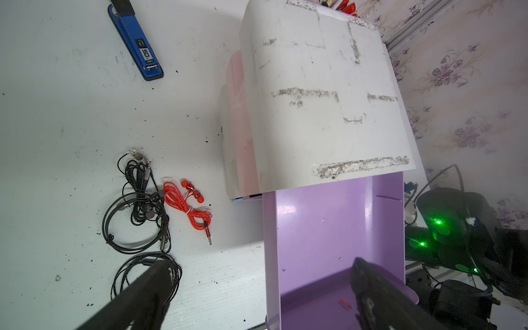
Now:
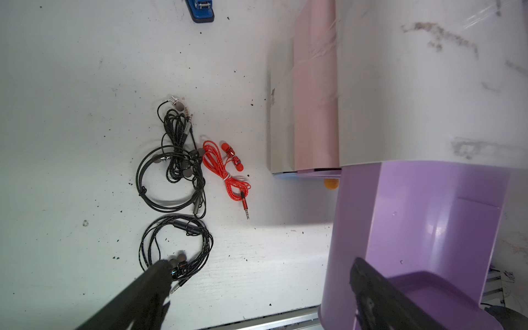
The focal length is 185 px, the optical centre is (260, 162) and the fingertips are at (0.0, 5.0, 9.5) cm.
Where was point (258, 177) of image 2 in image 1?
[219, 204]
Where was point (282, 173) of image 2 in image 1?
[235, 199]
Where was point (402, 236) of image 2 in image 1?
[335, 237]
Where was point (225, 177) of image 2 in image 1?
[187, 211]
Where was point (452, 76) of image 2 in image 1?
[314, 120]
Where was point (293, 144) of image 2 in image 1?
[239, 174]
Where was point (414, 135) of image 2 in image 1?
[288, 170]
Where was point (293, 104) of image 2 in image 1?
[233, 141]
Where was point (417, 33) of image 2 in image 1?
[281, 97]
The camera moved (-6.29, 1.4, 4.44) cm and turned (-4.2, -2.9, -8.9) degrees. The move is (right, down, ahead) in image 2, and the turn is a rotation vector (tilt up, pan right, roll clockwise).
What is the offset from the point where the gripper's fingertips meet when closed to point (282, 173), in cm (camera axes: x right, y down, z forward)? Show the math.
Match in image 1: (235, 199)
Lens distortion: small
Without the rotation = (235, 199) rotated by (4.2, 2.9, 8.9) degrees = (240, 181)
Parallax in x = 240 − 282 = -42 px
Pixels from centre = 240 − 260 = -20 px
Depth = (focal length × move right − pixels from centre × move ahead) ÷ parallax = (185 × (-6.29) − (-20) × 4.44) ÷ (-42) = (-1163.65 − (-88.8)) ÷ (-42) = -1074.85 ÷ (-42) = 25.6 cm
Right of the camera ≈ 2.9 cm
Down from the camera ≈ 1.4 cm
Offset = (right, down, depth) − fingertips = (2.9, 1.4, 25.6) − (0.0, 5.0, 9.5) = (2.9, -3.6, 16.1) cm
If I closed now, would that point be between the fingertips? no
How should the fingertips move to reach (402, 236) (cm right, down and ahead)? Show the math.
Match in image 1: (335, 237)
Lens distortion: small
Without the rotation = (335, 237) rotated by (4.2, 2.9, 8.9) degrees = (332, 234)
Parallax in x = 332 − 402 = -70 px
Pixels from centre = 332 − 260 = 72 px
Depth = (focal length × move right − pixels from centre × move ahead) ÷ parallax = (185 × (-6.29) − 72 × 4.44) ÷ (-70) = (-1163.65 − 319.68) ÷ (-70) = -1483.33 ÷ (-70) = 21.2 cm
Right of the camera ≈ 16.3 cm
Down from the camera ≈ 7.9 cm
Offset = (right, down, depth) − fingertips = (16.3, 7.9, 21.2) − (0.0, 5.0, 9.5) = (16.3, 2.9, 11.7) cm
If I closed now, would that point be between the fingertips? no
